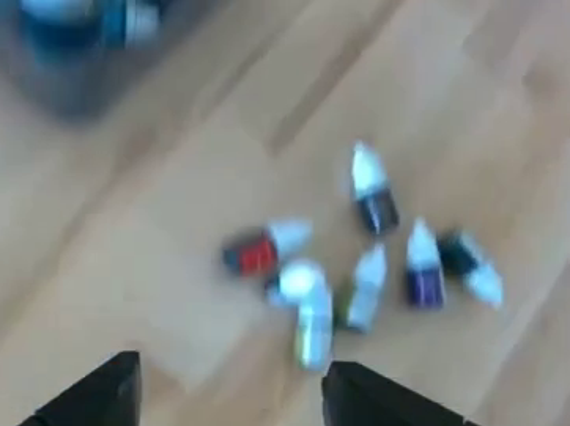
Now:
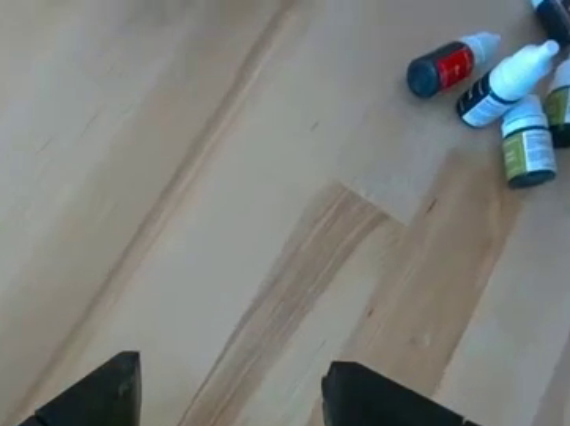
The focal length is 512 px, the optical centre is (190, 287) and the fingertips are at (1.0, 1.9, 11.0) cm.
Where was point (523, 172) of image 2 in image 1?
[302, 358]
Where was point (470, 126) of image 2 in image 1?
[271, 306]
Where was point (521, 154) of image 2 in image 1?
[301, 345]
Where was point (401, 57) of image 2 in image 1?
[218, 232]
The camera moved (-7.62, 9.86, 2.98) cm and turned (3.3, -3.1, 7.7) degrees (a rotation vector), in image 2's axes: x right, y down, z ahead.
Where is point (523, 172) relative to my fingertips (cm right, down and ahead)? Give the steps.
In image 1: (302, 358)
Lens distortion: small
Corrected for the turn = (302, 358) rotated by (-3.3, 3.1, -7.7) degrees = (343, 371)
Parallax in y = 371 - 172 = 199 px
Pixels from centre = 371 - 287 = 84 px
Depth = (focal length * move down - pixels from centre * move ahead) / parallax = (512 * 9.86 - 84 * 2.98) / 199 = (5048.32 - 250.32) / 199 = 4798 / 199 = 24.1 cm
Right of the camera ≈ 15.9 cm
Down from the camera ≈ -5.5 cm
From the fingertips = (right, down, depth) - fingertips = (15.9, -5.5, 24.1) - (1.0, 1.9, 11.0) = (14.9, -7.4, 13.1) cm
Between the fingers? no
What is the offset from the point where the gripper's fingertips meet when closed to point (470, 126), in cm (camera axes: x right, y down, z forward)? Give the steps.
In image 1: (271, 306)
Lens distortion: small
Corrected for the turn = (271, 306) rotated by (-3.3, 3.1, -7.7) degrees = (304, 323)
Parallax in y = 323 - 126 = 197 px
Pixels from centre = 323 - 287 = 36 px
Depth = (focal length * move down - pixels from centre * move ahead) / parallax = (512 * 9.86 - 36 * 2.98) / 197 = (5048.32 - 107.28) / 197 = 4941.04 / 197 = 25.1 cm
Right of the camera ≈ 13.9 cm
Down from the camera ≈ -8.0 cm
From the fingertips = (right, down, depth) - fingertips = (13.9, -8.0, 25.1) - (1.0, 1.9, 11.0) = (12.9, -9.9, 14.1) cm
Between the fingers? no
